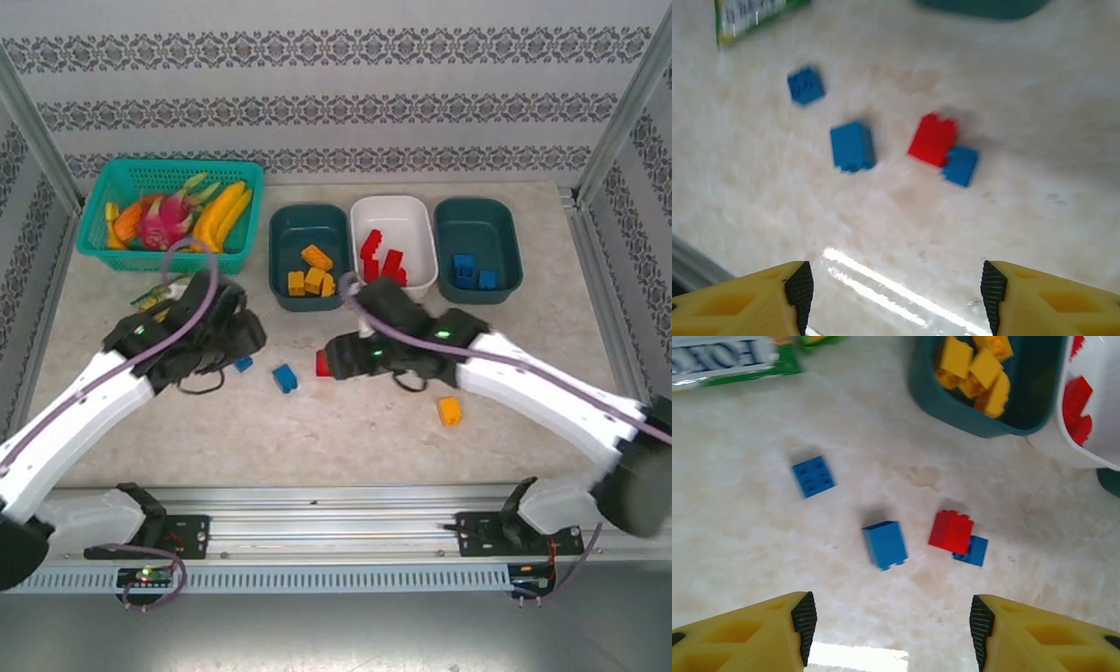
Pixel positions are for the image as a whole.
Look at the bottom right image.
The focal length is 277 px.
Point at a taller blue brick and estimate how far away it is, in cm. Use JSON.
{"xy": [885, 544], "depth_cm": 26.5}
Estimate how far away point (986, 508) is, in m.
0.347
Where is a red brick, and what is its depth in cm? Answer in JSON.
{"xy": [951, 532], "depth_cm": 29.1}
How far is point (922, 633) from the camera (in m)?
0.312
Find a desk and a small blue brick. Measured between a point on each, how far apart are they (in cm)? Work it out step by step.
Desk: at (742, 546), depth ≈ 24.8 cm
Small blue brick: at (973, 551), depth ≈ 30.2 cm
Difference across the image ≈ 22.5 cm
Depth difference = 30.2 − 24.8 = 5.4 cm
Distance = √(difference across the image² + depth difference²) = √(22.5² + 5.4²) = 23.1 cm
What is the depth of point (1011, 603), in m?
0.081
